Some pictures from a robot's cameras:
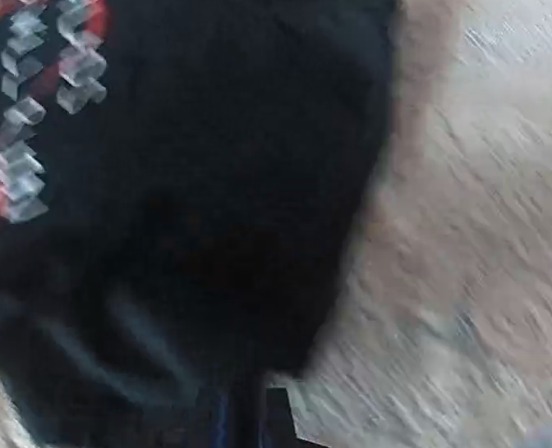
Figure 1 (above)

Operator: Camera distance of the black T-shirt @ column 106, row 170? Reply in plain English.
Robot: I'd estimate 21.8 cm.
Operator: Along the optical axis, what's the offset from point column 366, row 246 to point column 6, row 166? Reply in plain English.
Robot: Roughly 6.4 cm.
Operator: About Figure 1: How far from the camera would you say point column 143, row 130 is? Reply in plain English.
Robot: The camera is 21.7 cm from point column 143, row 130.
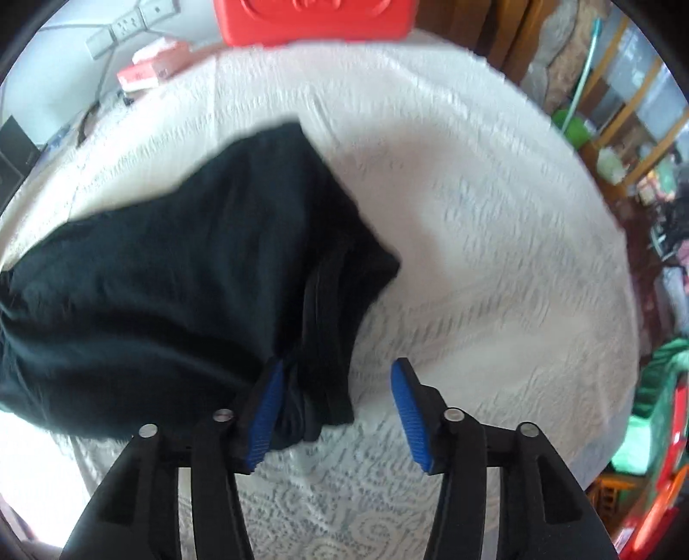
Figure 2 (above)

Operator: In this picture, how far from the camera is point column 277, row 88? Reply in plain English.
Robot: Somewhere near 23.4 cm.
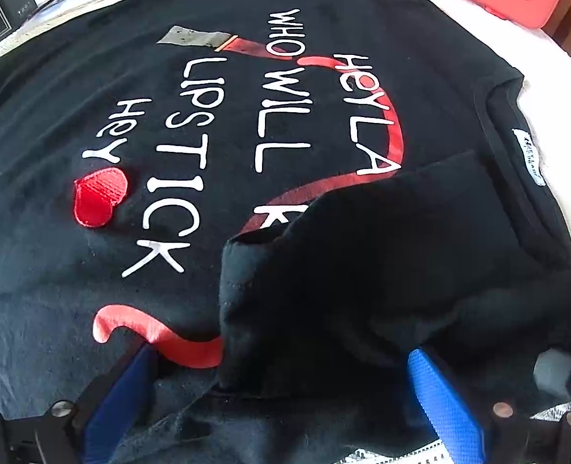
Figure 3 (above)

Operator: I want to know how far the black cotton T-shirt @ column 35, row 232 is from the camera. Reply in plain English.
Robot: 11.6 cm.
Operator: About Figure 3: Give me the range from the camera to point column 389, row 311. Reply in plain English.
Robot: The camera is 10.9 cm from point column 389, row 311.
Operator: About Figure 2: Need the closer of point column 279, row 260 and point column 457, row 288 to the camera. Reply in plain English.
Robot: That would be point column 279, row 260.
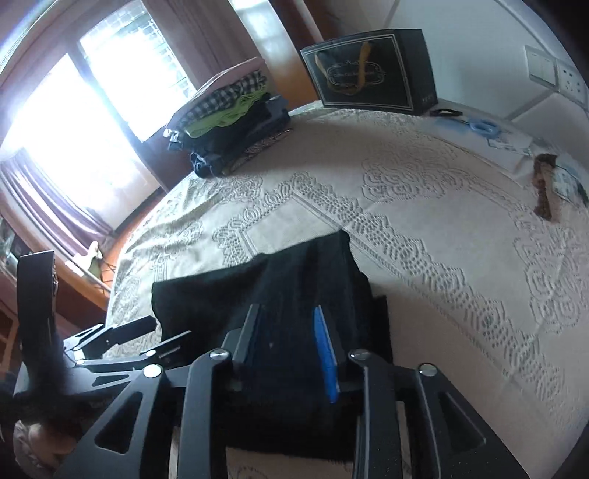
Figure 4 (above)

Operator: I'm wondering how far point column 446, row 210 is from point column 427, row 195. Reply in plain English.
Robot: Roughly 3.0 cm.
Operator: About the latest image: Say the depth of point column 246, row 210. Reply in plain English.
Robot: 31.2 cm from the camera.
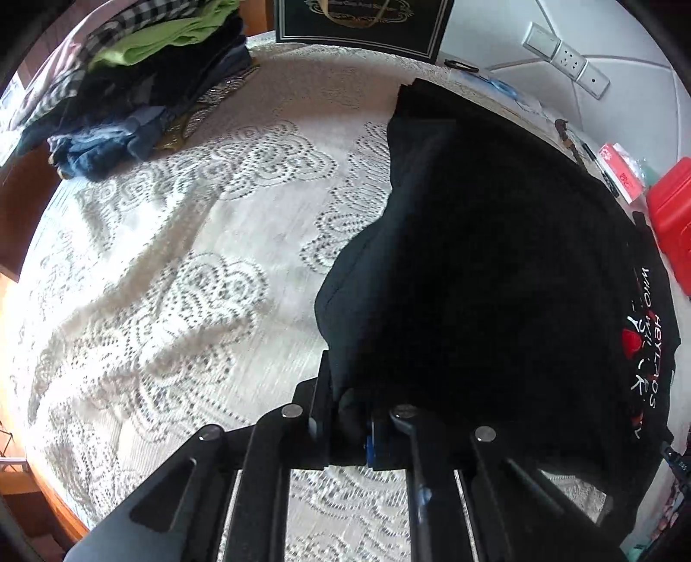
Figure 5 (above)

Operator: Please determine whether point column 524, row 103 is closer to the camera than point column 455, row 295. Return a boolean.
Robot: false
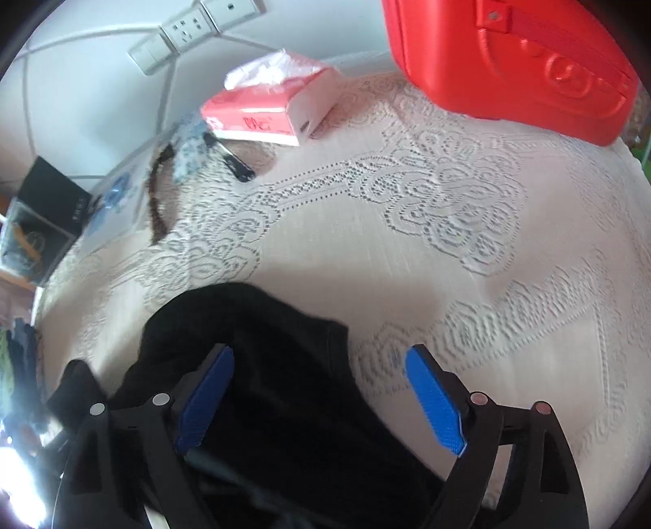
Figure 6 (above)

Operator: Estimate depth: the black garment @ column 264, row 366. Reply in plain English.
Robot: The black garment @ column 264, row 366 sits about 13.5 cm away.
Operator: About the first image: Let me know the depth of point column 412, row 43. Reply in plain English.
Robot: The camera is 19.8 cm from point column 412, row 43.
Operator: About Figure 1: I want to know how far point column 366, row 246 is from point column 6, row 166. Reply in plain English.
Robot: About 19.0 cm apart.
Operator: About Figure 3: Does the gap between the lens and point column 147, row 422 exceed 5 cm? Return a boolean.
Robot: true
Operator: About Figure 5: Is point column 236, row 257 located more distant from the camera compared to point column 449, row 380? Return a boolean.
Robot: true
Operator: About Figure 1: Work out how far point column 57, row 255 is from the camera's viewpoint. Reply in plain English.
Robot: 21.2 cm.
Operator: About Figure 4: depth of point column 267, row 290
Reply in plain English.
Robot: The depth is 18.9 cm.
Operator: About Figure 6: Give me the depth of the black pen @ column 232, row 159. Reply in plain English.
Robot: Depth: 20.1 cm.
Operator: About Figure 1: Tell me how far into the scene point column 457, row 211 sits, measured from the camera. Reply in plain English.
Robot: I'd estimate 17.0 cm.
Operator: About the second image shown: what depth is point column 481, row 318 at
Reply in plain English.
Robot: The camera is 16.0 cm from point column 481, row 318.
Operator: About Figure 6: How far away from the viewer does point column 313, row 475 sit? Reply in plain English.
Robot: I'd estimate 9.9 cm.
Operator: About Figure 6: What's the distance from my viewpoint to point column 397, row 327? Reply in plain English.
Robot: Its depth is about 13.2 cm.
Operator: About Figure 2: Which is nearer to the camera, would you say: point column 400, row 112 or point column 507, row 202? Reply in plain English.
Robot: That would be point column 507, row 202.
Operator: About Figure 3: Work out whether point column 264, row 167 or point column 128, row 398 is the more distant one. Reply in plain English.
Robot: Point column 264, row 167 is further.
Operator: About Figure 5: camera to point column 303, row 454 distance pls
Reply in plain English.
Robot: Estimated at 7.0 cm.
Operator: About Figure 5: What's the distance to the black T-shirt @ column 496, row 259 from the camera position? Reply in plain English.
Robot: It's roughly 13.8 cm from the lens.
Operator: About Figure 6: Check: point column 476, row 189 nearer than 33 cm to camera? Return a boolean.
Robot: true
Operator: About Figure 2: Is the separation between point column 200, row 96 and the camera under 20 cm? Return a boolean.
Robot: false
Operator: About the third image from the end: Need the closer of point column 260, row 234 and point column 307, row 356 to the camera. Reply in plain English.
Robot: Point column 307, row 356, by the look of it.
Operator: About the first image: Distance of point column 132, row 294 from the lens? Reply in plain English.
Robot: It's about 19.4 cm away.
